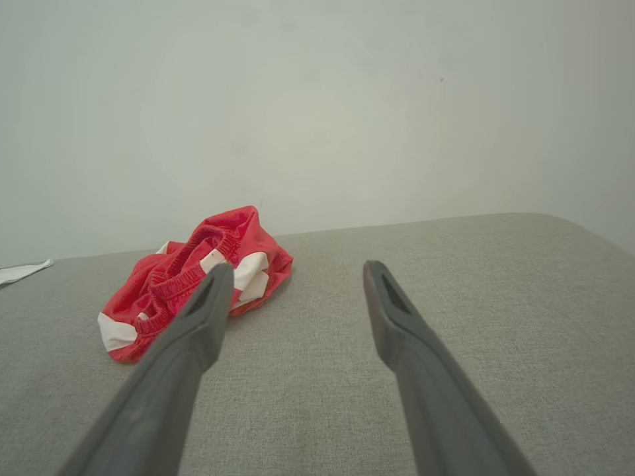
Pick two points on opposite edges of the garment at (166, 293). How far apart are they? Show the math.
Physical span ≈ 17.6 cm
Opposite edges: (99, 325), (275, 242)
Apparent span = sqrt((275 - 99)^2 + (325 - 242)^2) = 195 px
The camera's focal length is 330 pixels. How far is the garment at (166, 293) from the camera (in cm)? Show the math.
Depth = focal length * physical span / apparent span = 330 * 17.6 / 195 = 29.8 cm
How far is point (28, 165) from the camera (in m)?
0.711
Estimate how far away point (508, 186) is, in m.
0.657
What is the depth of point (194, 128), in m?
0.653
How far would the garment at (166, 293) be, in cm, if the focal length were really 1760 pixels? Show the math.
Depth = focal length * physical span / apparent span = 1760 * 17.6 / 195 = 158.9 cm
